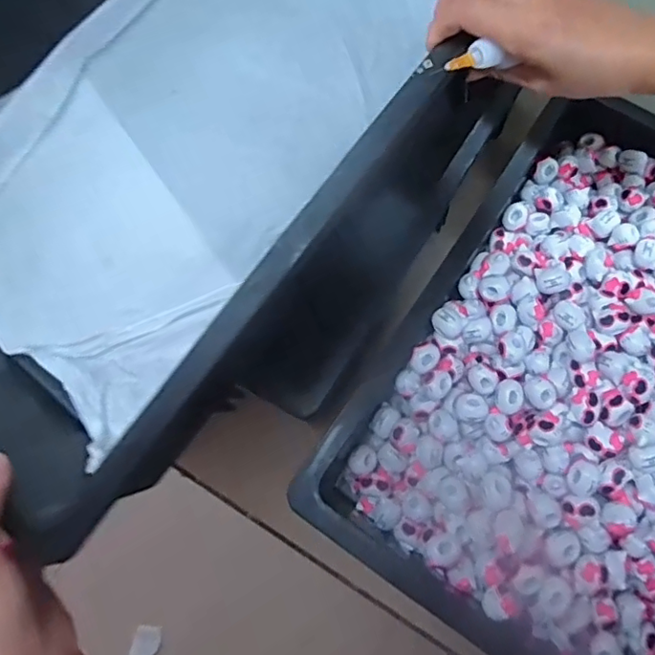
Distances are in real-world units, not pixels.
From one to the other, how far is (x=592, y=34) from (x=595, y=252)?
222 millimetres

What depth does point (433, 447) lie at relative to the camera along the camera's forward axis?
443 mm

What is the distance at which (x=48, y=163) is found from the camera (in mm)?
461

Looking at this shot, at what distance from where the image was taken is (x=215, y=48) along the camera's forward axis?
44.7 centimetres

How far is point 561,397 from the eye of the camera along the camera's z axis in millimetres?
421

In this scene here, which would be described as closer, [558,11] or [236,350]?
[558,11]

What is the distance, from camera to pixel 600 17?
0.253 metres

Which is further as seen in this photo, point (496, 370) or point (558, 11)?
point (496, 370)

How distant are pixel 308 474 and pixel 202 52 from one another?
336 mm

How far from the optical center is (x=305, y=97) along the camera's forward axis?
0.419 m

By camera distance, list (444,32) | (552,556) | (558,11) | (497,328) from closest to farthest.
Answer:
(558,11), (444,32), (552,556), (497,328)

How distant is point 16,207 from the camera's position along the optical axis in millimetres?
463

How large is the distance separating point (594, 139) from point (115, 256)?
436mm

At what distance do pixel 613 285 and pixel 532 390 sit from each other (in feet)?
0.372

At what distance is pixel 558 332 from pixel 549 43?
0.237 metres

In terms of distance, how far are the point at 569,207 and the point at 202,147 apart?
0.311 meters

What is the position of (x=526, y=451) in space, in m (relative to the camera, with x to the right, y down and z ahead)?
(0.151, 0.092, 0.424)

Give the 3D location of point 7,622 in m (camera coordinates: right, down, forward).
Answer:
(-0.141, 0.130, 0.302)

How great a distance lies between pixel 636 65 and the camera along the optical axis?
10.12 inches

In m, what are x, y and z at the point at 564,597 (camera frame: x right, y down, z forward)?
(0.159, 0.176, 0.381)

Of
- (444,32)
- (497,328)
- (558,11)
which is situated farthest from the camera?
(497,328)

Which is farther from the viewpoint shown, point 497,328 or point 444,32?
point 497,328

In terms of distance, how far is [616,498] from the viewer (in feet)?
1.323
